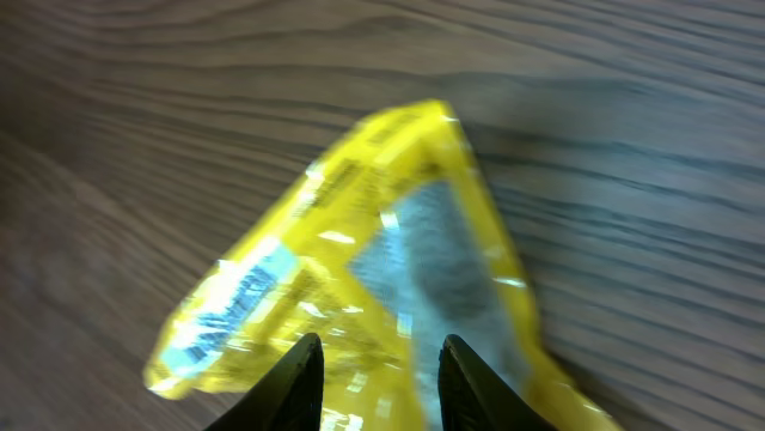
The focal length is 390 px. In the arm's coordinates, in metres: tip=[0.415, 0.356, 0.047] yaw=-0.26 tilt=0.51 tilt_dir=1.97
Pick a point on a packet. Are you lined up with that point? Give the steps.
Packet: at (375, 265)
Where the gripper would land: (419, 309)
Error right in the picture ≈ -0.015 m
Error up in the picture ≈ 0.016 m
Picture right, in the arm's axes = (cos(yaw), sin(yaw)) = (cos(-0.26), sin(-0.26)) = (0.966, -0.257)
Picture up, in the arm's axes = (-sin(yaw), cos(yaw)) = (0.257, 0.966)
Move = error right × picture right + error up × picture up = -0.015 × (0.966, -0.257) + 0.016 × (0.257, 0.966) = (-0.010, 0.019) m
Target = tip + move = (0.415, 0.356) + (-0.010, 0.019) = (0.405, 0.375) m
Length of the move = √((-0.010)² + 0.019²) = 0.021 m
Lined up (within 0.02 m)? 0.021 ≥ 0.02, so no
